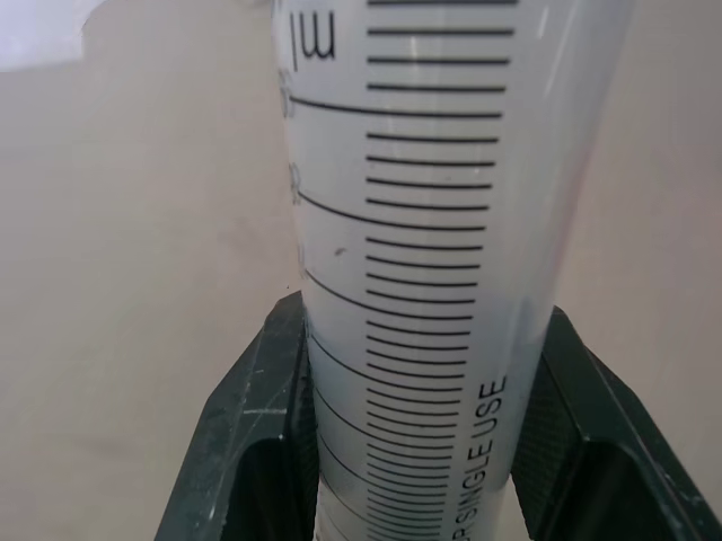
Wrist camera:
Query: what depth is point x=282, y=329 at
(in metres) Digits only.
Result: 0.072
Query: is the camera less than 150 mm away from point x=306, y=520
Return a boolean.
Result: true
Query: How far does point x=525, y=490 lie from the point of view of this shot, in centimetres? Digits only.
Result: 6.8
